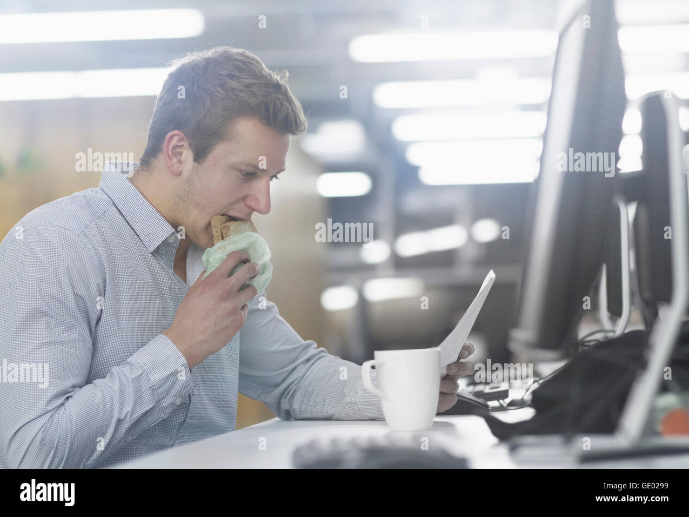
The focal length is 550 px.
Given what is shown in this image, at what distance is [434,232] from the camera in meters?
2.77

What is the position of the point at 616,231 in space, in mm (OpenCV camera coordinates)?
(372, -37, 747)

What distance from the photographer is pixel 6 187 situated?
6.53 feet

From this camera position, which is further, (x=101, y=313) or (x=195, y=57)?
(x=195, y=57)

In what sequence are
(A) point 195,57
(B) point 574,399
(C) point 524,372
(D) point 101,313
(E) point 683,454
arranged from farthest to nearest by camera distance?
(C) point 524,372, (A) point 195,57, (D) point 101,313, (B) point 574,399, (E) point 683,454

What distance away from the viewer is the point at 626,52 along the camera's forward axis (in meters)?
1.88

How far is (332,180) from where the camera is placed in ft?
9.24

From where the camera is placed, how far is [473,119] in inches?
100.0

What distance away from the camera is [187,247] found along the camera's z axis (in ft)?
3.50

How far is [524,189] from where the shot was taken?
2680 millimetres

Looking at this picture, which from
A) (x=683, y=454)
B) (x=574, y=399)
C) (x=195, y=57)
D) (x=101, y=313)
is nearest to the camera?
(x=683, y=454)

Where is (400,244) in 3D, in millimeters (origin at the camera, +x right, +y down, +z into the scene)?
(284, -69, 2754)

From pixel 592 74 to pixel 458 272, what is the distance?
2.24 meters

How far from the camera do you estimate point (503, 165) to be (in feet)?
8.40

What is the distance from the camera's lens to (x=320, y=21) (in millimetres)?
2213

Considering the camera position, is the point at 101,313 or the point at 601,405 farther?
the point at 101,313

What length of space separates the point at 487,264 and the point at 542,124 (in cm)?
212

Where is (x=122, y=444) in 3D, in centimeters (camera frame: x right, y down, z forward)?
(-32, 27, 78)

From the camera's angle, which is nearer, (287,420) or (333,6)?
(287,420)

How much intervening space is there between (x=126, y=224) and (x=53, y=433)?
39 centimetres

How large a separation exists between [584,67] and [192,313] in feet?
1.93

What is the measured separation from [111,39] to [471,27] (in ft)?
4.53

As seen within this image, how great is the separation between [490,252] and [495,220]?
19 cm
